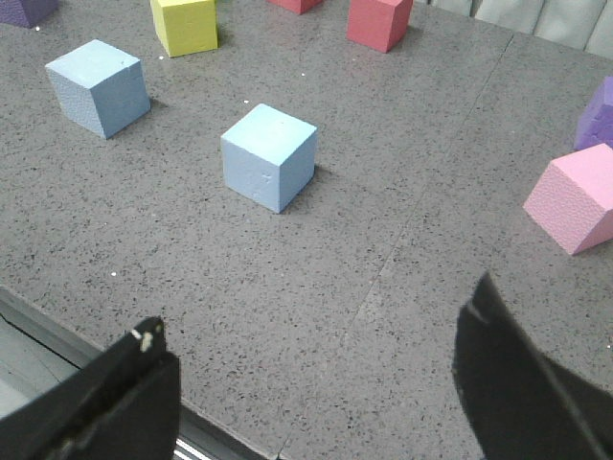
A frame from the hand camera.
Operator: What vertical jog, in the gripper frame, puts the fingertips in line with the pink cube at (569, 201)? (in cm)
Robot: down by 5.3 centimeters
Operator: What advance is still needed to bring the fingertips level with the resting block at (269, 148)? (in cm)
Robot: 28.1 centimeters
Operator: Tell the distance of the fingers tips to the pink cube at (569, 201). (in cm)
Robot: 35.1 centimeters
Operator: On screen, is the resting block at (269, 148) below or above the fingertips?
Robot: above
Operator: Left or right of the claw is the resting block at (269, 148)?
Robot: left
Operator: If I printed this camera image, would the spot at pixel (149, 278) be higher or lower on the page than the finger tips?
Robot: higher
